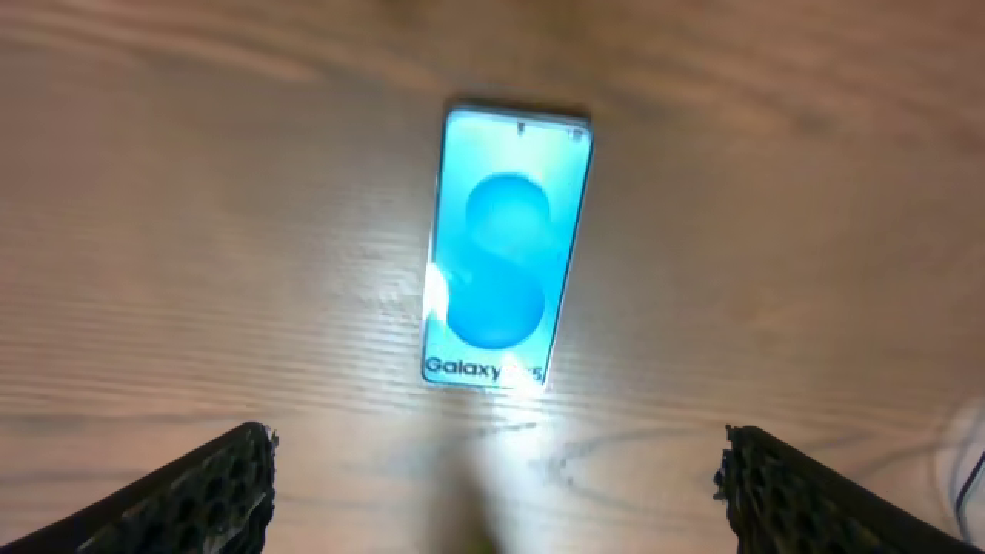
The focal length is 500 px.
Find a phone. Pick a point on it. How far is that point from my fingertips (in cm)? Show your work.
Where the fingertips would meet: pixel (491, 454), depth: about 9.5 cm
Phone: pixel (514, 151), depth: about 22.5 cm
Ahead = object depth - fingertip depth = 22.5 - 9.5 = 13.0 cm
Right of the fingertips: about 0.9 cm
Down from the fingertips: about -9.0 cm
Total distance = sqrt(ahead^2 + right^2 + down^2) = sqrt(13.0^2 + 0.9^2 + (-9.0)^2) = 15.8 cm
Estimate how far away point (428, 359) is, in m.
0.266
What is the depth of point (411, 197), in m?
0.240
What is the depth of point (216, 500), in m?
0.076
